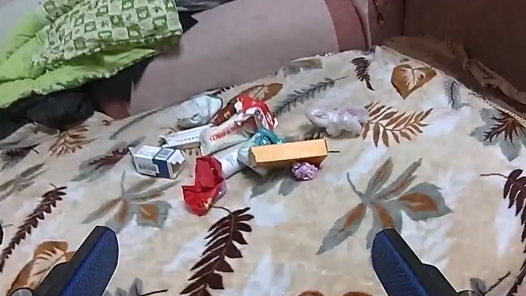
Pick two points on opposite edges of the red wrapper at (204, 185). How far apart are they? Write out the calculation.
True size ≈ 8.2 cm
Edge pixels: (191, 211), (218, 161)
Apparent size = √((218 − 191)² + (211 − 161)²) = 57 px
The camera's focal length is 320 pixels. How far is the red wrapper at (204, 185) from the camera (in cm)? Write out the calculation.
Distance from the camera = focal length × true size ÷ apparent size = 320 × 8.2 ÷ 57 = 46.0 cm
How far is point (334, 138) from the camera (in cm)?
49.6
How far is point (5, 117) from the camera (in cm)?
72.8
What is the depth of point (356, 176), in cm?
40.5
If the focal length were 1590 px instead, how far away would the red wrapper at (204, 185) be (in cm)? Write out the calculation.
Distance from the camera = focal length × true size ÷ apparent size = 1590 × 8.2 ÷ 57 = 228.7 cm
